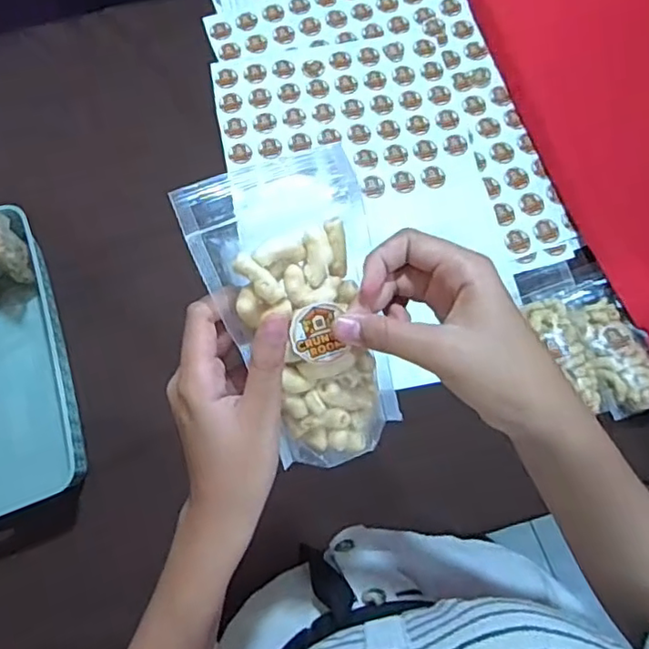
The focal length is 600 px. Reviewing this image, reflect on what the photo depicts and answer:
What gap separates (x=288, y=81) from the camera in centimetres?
78.8

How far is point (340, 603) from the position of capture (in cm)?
43.6

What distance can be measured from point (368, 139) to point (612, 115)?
0.48m

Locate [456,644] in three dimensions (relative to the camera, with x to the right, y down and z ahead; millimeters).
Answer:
(66, 162, 321)

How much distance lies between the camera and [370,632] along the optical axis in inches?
15.27

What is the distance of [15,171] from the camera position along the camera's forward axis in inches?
31.77

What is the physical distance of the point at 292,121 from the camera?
2.535ft

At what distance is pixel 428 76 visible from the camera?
31.65 inches

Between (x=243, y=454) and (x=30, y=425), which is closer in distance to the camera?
(x=243, y=454)

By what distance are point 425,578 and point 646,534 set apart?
179mm

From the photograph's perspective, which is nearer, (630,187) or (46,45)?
(46,45)

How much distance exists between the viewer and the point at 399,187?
0.76 metres

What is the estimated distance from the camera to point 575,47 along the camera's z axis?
101.3 cm

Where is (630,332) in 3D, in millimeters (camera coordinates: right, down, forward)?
(333, 7, 691)

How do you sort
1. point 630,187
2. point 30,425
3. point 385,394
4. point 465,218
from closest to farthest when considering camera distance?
point 385,394, point 30,425, point 465,218, point 630,187

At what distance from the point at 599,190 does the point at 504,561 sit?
0.74 metres

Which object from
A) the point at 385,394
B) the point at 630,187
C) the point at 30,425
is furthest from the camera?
the point at 630,187

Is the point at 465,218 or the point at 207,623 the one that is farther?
the point at 465,218

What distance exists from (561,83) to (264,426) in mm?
969

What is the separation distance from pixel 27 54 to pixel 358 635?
814 mm

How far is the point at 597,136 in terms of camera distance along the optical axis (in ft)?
3.36

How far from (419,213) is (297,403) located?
0.47m

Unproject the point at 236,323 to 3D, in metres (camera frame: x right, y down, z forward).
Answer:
(-0.048, -0.001, 0.317)
